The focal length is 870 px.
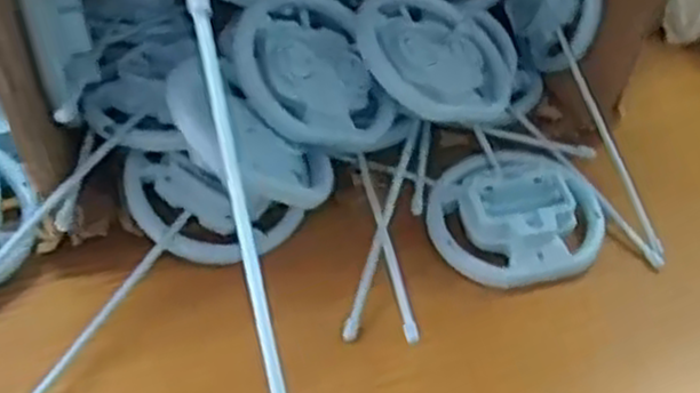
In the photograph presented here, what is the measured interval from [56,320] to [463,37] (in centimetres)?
29.0

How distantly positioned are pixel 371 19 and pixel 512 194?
13.3 cm

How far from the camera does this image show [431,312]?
495mm

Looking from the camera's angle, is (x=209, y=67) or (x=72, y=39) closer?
(x=209, y=67)

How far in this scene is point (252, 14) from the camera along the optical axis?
1.648 feet

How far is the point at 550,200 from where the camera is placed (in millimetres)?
505

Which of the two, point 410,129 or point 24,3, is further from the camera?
point 410,129

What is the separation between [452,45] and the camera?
1.748ft

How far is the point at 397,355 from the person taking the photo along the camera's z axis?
1.549 feet

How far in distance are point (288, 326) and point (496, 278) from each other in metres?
0.12

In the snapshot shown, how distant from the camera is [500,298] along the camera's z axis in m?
0.51

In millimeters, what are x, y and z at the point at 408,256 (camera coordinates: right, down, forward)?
(34, 34, 498)

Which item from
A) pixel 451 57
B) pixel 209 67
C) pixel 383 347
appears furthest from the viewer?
pixel 451 57

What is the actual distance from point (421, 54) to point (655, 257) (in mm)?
184

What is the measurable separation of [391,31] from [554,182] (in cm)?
13.2

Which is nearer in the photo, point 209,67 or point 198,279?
point 209,67

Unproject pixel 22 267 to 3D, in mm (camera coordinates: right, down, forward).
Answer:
(-180, 39, 510)

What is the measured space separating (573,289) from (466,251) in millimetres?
73

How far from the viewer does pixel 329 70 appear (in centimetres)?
51.3

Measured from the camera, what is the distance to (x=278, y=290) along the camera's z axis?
19.31 inches

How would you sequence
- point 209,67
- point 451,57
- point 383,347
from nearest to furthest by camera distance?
point 209,67 → point 383,347 → point 451,57

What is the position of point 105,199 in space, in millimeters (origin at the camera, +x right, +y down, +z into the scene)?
(-142, 1, 533)

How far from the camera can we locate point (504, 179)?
1.714ft
